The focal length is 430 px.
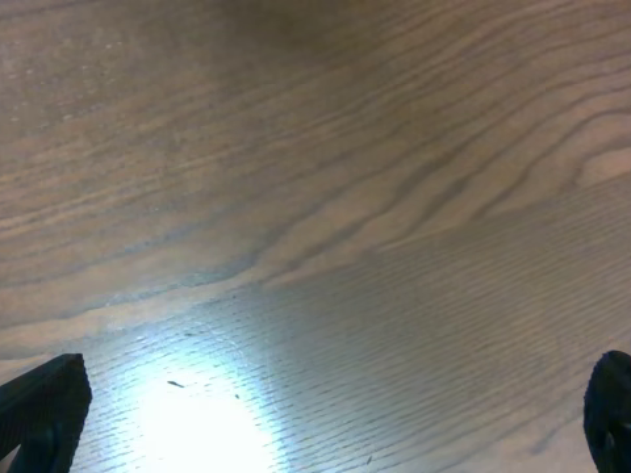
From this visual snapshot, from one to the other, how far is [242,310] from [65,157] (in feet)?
0.461

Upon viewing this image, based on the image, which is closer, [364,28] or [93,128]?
[93,128]

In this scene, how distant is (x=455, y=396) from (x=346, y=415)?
0.078 metres

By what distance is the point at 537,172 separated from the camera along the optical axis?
0.293 m

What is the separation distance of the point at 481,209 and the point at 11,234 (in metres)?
0.294

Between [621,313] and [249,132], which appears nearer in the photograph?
[249,132]

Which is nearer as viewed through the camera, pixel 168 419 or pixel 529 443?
pixel 168 419

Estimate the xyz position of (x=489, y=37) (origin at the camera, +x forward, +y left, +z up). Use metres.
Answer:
(0.276, -0.110, 0.127)

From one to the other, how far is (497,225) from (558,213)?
0.044 m

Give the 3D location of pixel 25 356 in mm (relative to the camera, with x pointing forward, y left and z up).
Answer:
(249, 178, -74)

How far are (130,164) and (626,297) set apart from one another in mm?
349

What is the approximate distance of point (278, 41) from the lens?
0.833ft

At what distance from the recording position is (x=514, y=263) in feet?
0.976

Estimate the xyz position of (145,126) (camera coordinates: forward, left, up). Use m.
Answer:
(0.247, 0.101, 0.065)

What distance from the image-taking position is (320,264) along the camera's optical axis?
0.900 ft

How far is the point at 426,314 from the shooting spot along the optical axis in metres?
0.291

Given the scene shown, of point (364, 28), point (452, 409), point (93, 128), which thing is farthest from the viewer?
point (452, 409)

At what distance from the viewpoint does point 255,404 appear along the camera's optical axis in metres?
0.278

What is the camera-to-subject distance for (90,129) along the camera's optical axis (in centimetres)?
24.1

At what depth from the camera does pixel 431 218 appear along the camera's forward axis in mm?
284

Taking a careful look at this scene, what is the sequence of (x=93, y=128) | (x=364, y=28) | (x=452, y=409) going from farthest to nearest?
1. (x=452, y=409)
2. (x=364, y=28)
3. (x=93, y=128)

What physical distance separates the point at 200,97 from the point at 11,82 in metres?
0.107

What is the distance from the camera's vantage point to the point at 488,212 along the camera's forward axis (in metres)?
0.290
